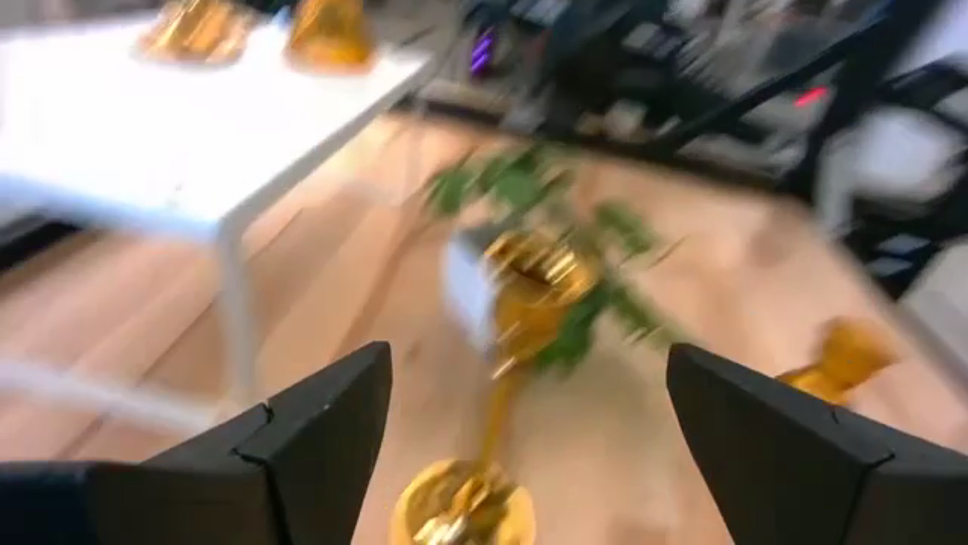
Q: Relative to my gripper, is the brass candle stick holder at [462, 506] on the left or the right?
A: left
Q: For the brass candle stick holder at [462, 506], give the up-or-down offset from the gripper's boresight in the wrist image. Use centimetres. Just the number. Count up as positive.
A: -12.2
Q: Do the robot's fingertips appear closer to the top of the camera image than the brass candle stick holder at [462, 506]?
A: yes
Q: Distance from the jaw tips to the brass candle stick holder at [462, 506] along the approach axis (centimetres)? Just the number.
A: 8.0
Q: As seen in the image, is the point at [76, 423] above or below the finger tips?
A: below
